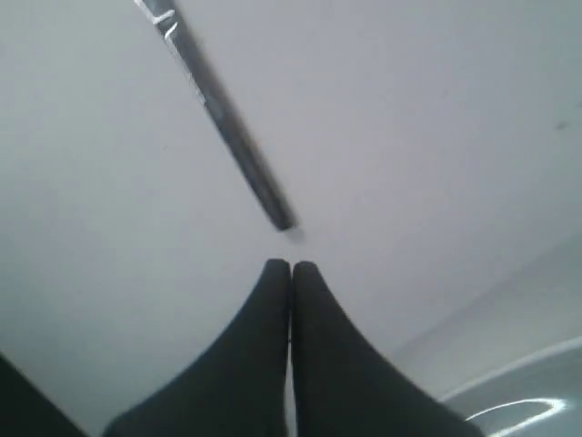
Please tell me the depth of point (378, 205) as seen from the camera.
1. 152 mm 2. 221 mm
2
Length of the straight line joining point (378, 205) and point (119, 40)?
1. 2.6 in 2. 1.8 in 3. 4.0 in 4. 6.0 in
4
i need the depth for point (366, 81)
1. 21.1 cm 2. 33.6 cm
1
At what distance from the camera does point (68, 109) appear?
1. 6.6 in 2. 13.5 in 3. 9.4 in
3
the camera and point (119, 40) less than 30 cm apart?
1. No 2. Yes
2
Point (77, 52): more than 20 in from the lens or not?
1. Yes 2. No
2
